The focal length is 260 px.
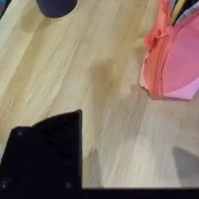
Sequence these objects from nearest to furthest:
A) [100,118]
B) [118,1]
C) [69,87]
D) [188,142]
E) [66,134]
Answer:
[66,134]
[188,142]
[100,118]
[69,87]
[118,1]

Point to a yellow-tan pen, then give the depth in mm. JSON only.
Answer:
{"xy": [180, 2], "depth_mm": 384}

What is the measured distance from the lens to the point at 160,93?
0.352 meters

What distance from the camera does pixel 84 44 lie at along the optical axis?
44.0cm

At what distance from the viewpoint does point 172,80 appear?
0.336 metres

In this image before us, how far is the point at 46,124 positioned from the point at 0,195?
60 mm

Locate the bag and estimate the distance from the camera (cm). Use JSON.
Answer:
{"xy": [198, 33], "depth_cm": 34.0}

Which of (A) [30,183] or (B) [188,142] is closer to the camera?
(A) [30,183]

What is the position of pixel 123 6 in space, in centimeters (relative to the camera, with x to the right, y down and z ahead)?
(4.2, -16.4, 46.2)

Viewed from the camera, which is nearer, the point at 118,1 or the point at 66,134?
the point at 66,134

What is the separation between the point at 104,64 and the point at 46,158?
0.971 feet

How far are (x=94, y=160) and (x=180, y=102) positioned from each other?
0.472ft

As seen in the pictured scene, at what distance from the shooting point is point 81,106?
39.0 cm

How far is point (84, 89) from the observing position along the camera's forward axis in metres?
0.402

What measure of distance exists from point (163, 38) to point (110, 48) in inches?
5.05

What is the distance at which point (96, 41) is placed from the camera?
438mm

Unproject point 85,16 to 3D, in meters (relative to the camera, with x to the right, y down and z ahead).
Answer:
(-0.025, -0.149, 0.467)

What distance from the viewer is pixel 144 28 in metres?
0.433

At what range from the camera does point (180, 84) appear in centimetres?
34.3
